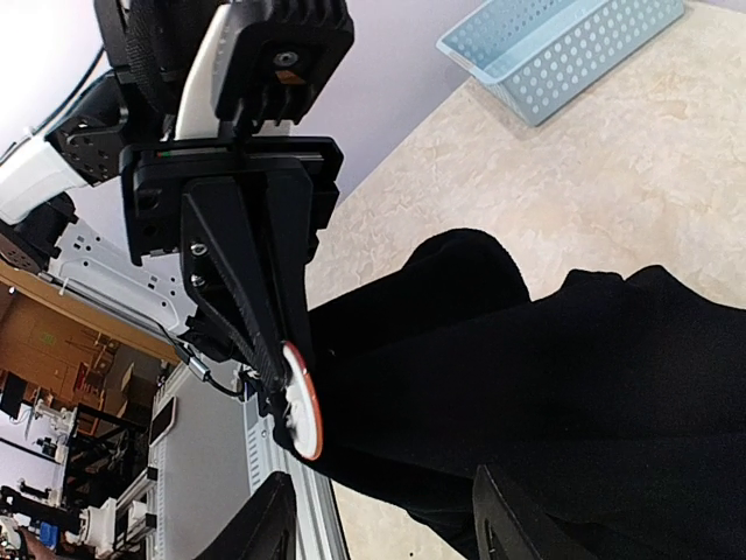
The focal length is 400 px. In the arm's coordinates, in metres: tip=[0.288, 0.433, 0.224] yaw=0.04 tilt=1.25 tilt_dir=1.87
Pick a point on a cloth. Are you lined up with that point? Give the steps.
Cloth: pixel (599, 390)
Where the gripper would land if lowered vertically: (570, 513)
Offset right in the image ≈ 0.046 m
Offset up in the image ≈ 0.062 m
Image right, in the arm's axes = (cos(yaw), sin(yaw)) = (cos(0.04), sin(0.04)) = (0.999, 0.040)
Image up, in the arm's axes = (-sin(yaw), cos(yaw)) = (-0.040, 0.999)
Move = offset right × image right + offset up × image up = 0.046 × (0.999, 0.040) + 0.062 × (-0.040, 0.999) = (0.043, 0.064) m
Goal = tip + move = (0.288, 0.433) + (0.043, 0.064) = (0.331, 0.497) m
Length of the move = √(0.043² + 0.064²) = 0.077 m
Lined up (within 0.02 m)? 0.077 ≥ 0.02, so no
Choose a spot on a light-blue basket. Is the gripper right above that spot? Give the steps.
Light-blue basket: pixel (574, 34)
Where the gripper would land if lowered vertically: (570, 513)
Offset right in the image ≈ 0.183 m
Offset up in the image ≈ 0.375 m
Image right, in the arm's axes = (cos(yaw), sin(yaw)) = (cos(0.04), sin(0.04)) = (0.999, 0.040)
Image up, in the arm's axes = (-sin(yaw), cos(yaw)) = (-0.040, 0.999)
Move = offset right × image right + offset up × image up = 0.183 × (0.999, 0.040) + 0.375 × (-0.040, 0.999) = (0.168, 0.382) m
Goal = tip + move = (0.288, 0.433) + (0.168, 0.382) = (0.456, 0.815) m
Length of the move = √(0.168² + 0.382²) = 0.417 m
Lined up (within 0.02 m)? 0.417 ≥ 0.02, so no
